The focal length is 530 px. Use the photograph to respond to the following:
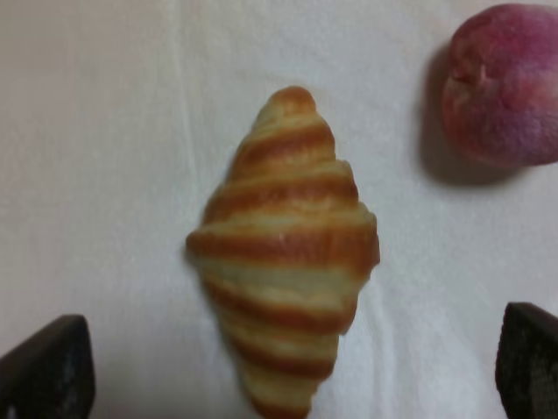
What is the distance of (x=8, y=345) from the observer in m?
0.254

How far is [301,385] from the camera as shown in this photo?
23.7cm

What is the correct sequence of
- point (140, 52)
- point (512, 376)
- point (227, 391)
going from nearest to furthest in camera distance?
point (512, 376), point (140, 52), point (227, 391)

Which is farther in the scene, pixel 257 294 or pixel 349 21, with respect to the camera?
pixel 349 21

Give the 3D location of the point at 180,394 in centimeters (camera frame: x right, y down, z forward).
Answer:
(-4.8, 9.1, 26.5)

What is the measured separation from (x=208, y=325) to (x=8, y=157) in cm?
12.1

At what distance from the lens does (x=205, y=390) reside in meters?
0.266

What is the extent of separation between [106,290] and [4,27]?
0.126m

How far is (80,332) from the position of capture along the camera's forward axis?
0.105m

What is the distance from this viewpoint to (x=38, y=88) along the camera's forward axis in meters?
0.243

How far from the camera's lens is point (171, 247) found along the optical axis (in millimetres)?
256

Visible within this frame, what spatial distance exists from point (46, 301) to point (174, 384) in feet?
0.238

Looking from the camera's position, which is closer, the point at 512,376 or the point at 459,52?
the point at 512,376

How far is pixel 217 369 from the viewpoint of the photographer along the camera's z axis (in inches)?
10.44

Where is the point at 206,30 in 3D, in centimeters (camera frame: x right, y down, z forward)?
(-3.3, -8.2, 24.7)

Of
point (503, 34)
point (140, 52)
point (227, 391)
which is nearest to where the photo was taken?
point (503, 34)

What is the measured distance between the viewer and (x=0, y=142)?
24.4cm

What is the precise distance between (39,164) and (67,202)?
21 mm

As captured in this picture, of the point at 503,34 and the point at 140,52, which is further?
the point at 140,52

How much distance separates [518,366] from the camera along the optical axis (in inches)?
4.16

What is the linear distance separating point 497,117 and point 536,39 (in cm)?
3.2

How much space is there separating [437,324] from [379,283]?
0.123ft

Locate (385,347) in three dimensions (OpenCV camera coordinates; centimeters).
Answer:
(5.4, 7.0, 27.3)
